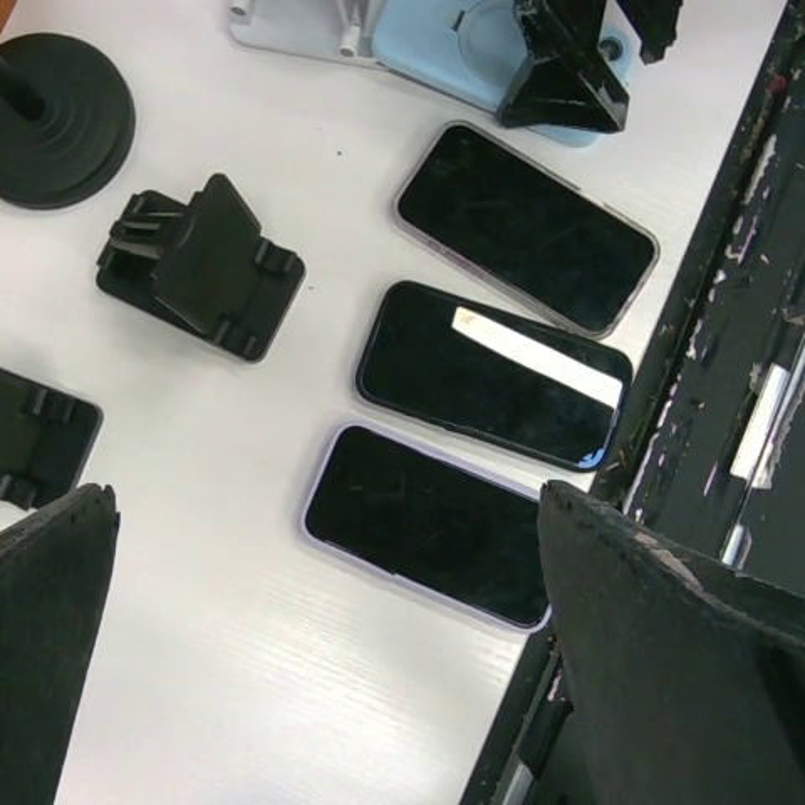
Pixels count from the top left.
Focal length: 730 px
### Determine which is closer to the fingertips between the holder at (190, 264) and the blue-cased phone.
the holder

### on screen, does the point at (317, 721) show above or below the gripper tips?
below

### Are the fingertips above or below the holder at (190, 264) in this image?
below

